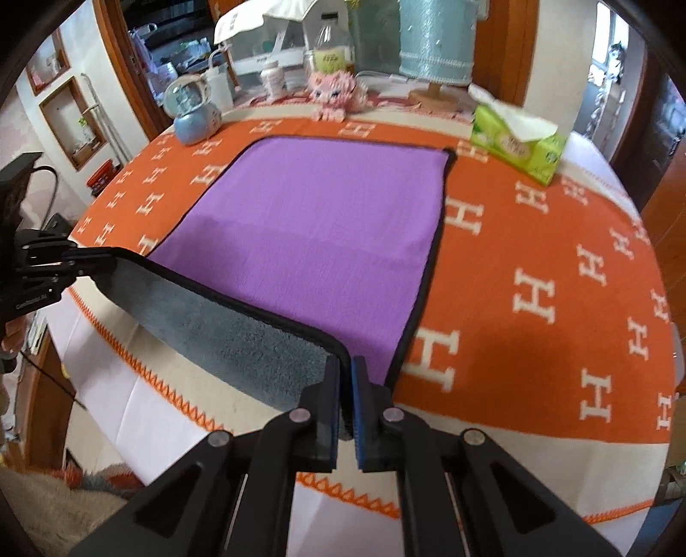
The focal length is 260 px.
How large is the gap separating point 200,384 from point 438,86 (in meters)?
0.565

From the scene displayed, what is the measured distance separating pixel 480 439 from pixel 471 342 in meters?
0.129

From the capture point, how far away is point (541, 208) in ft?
0.783

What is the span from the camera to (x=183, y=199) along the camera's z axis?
11.96 inches

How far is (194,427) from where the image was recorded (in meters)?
0.164

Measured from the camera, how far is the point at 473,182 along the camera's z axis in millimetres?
263

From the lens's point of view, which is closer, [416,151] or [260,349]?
[260,349]

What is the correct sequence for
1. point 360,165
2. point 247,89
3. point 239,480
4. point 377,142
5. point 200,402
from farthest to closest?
point 247,89
point 377,142
point 360,165
point 200,402
point 239,480

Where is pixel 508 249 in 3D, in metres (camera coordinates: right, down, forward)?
(0.159, -0.044, 0.215)

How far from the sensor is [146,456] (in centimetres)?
14.9

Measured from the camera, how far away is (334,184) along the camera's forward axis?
267 millimetres

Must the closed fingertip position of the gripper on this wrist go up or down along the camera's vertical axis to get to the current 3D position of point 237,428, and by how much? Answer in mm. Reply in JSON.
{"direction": "down", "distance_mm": 61}

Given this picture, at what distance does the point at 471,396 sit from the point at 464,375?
1.6cm

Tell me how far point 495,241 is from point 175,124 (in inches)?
22.67

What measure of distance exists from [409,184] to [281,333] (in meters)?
0.206

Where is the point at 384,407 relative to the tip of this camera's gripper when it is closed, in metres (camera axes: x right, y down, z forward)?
(0.013, 0.003, -0.044)

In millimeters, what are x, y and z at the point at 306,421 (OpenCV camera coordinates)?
(-12, 39, 75)

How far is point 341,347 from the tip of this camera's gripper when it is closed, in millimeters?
11

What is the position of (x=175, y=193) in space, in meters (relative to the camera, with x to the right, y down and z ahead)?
(-0.256, -0.154, 0.317)

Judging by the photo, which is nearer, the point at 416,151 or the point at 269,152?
the point at 416,151

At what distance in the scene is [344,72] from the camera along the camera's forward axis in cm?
30.3

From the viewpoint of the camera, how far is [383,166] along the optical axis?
0.903 ft

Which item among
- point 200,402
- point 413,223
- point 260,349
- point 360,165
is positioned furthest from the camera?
point 360,165

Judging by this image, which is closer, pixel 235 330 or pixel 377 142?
pixel 235 330

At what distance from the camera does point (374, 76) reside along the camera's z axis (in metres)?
0.516

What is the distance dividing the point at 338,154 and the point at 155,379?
0.321 m

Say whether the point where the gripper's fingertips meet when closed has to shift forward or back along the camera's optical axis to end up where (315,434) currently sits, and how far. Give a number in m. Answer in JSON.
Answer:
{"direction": "back", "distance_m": 0.056}
